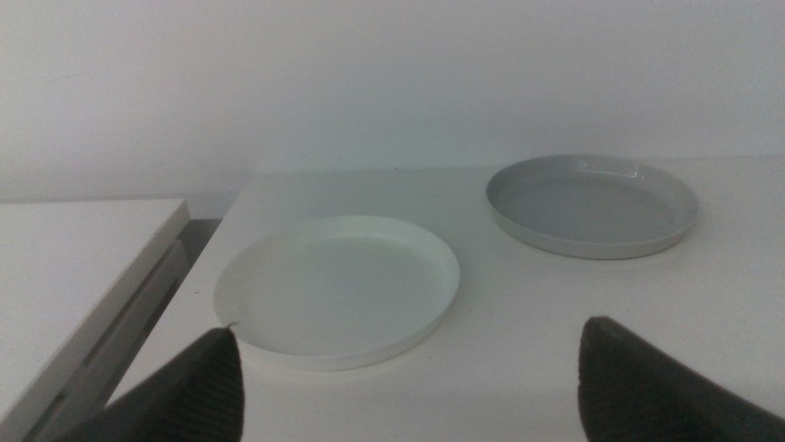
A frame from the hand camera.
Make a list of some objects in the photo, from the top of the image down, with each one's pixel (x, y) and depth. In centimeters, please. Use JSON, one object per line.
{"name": "white round tray", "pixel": [572, 205], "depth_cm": 53.6}
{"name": "white round tray", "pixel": [340, 292], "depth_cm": 43.1}

